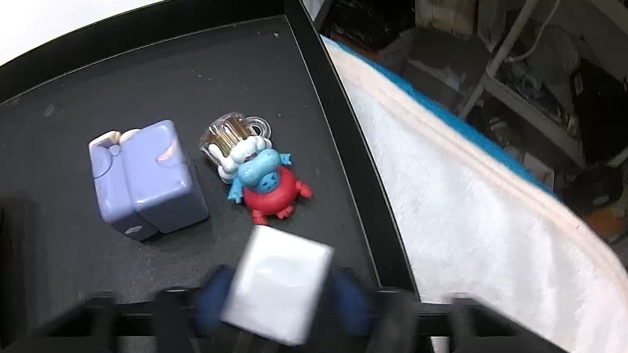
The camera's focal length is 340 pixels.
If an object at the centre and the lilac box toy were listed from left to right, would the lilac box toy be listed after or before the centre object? before
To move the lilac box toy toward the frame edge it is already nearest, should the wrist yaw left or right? right
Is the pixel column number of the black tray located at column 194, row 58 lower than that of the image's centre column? yes
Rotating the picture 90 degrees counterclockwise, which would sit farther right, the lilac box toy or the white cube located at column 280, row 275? the white cube
